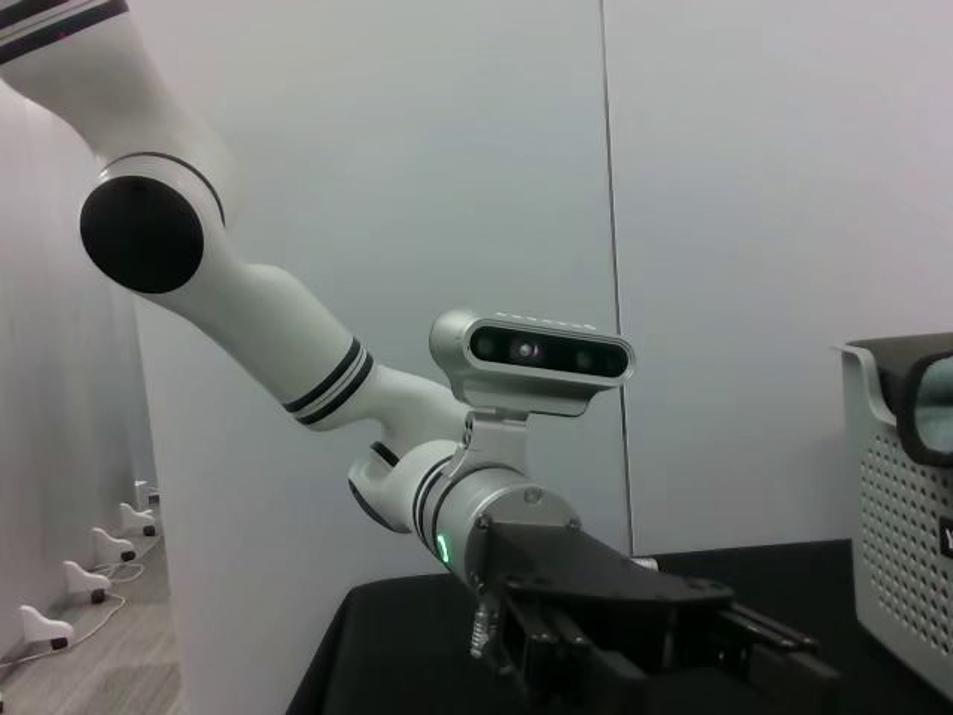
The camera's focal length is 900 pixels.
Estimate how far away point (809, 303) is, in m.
0.799
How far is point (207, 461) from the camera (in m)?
0.786
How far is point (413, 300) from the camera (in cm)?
78.5
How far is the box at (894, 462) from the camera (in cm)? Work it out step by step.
Real size ≈ 20.5 cm
Edges: (894, 338), (894, 654)
Size in the image = 654 - 338 = 316 px
Depth = focal length * real size / size in the image = 900 * 20.5 / 316 = 58.4 cm
